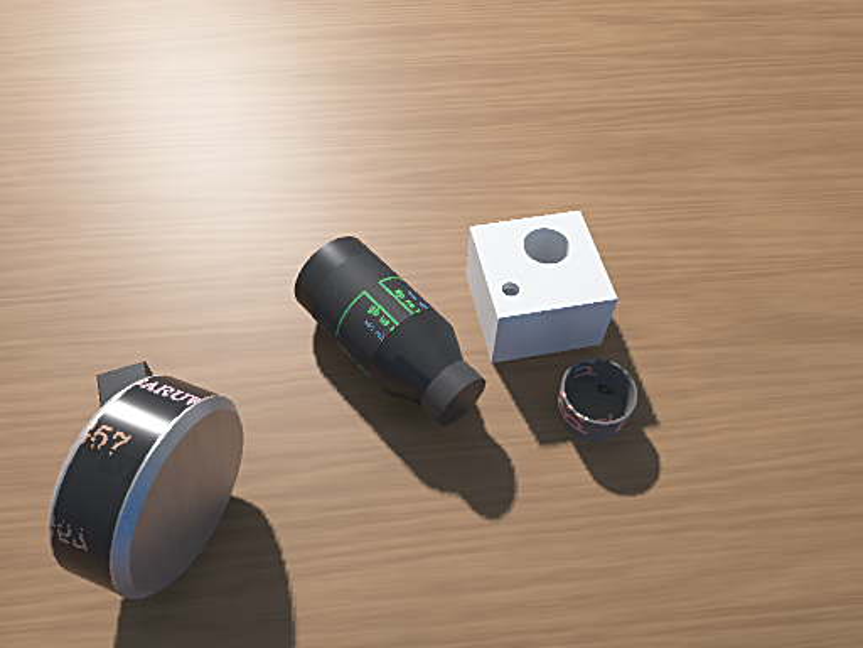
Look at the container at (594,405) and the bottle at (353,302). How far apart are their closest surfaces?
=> About 3.6 cm
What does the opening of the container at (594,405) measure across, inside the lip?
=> About 3.4 cm
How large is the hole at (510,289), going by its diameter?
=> About 0.9 cm
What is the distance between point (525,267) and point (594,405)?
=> About 7.8 cm
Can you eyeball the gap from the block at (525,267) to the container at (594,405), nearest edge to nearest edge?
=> About 1.9 cm
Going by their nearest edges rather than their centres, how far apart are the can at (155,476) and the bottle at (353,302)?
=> About 6.2 cm
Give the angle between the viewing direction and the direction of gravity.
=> About 34°
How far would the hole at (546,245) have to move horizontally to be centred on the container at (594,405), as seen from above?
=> About 7.7 cm
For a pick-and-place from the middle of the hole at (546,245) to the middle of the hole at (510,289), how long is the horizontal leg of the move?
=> About 3.5 cm
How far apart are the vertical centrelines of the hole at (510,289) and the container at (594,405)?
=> About 6.2 cm
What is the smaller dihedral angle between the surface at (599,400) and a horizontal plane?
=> About 0°
